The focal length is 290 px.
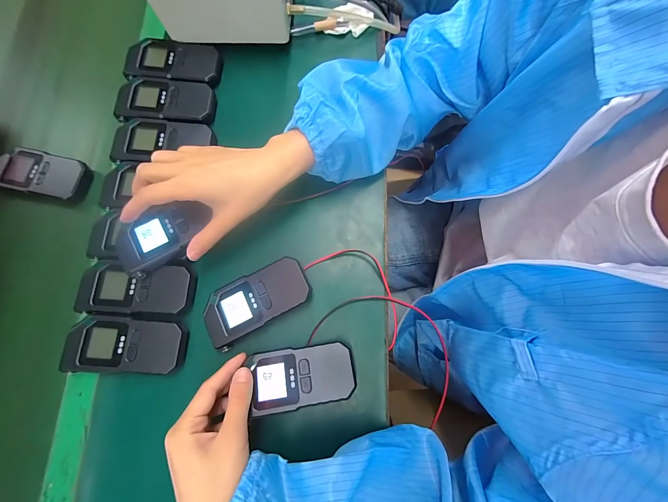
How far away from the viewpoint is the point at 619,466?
15.2cm

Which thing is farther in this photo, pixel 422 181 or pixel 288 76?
pixel 422 181

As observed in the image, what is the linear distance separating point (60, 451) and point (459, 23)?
57.7 centimetres

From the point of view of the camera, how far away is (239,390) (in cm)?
26.3

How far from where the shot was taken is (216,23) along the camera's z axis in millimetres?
351

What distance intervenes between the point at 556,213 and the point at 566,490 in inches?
7.69

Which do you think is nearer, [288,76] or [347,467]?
[347,467]

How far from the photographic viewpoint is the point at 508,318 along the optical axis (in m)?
0.25

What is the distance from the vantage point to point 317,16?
0.39m

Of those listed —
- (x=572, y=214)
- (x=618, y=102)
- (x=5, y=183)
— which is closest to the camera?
(x=618, y=102)

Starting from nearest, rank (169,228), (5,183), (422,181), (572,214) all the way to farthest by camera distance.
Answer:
(572,214) → (169,228) → (5,183) → (422,181)

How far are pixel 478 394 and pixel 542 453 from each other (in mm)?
64

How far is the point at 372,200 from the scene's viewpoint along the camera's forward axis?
1.164 feet

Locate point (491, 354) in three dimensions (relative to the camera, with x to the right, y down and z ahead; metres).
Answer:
(0.134, 0.087, 0.246)

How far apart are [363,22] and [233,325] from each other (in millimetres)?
423

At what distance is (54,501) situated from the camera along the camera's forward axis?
283mm

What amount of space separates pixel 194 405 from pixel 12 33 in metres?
0.70

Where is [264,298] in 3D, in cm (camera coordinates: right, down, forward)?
(-7.3, 5.0, 30.4)

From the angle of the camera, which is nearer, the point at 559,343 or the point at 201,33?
the point at 559,343

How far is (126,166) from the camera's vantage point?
342 mm

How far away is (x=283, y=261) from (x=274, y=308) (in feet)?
0.16

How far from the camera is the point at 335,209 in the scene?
354 mm

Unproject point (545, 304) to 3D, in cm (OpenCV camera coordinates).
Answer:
(16.6, 4.2, 22.8)
